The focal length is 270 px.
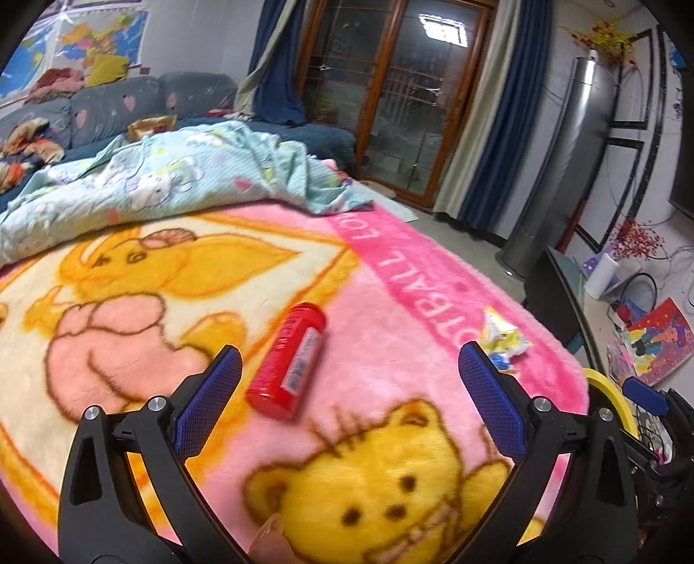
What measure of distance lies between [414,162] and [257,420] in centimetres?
254.3

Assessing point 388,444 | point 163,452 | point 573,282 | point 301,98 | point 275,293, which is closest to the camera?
point 163,452

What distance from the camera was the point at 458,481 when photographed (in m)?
0.140

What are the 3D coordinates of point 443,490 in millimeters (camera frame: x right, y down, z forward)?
(69, 151, 134)

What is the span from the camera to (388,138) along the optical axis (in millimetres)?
2294

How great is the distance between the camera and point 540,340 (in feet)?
0.950

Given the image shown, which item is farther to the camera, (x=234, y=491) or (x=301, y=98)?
(x=301, y=98)

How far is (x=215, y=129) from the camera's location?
0.429 m

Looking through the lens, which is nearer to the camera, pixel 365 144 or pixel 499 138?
pixel 499 138

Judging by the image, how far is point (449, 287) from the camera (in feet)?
1.123

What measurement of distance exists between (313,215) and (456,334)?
0.923 ft

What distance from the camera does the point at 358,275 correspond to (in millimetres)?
317

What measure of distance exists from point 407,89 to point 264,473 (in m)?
2.687

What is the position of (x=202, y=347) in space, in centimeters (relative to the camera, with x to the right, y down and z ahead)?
(-11.7, 5.8, 18.9)

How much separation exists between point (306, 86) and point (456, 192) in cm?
185.9

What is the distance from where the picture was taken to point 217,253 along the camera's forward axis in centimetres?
28.9

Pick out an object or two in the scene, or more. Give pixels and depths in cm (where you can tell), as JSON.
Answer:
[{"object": "pink cartoon blanket", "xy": [390, 269], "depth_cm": 34.3}, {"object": "light blue quilt", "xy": [173, 173], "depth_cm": 32.4}, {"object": "red cylindrical bottle", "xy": [288, 362], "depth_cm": 17.1}, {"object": "blue sofa", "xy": [108, 108]}]

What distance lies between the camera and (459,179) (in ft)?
6.209
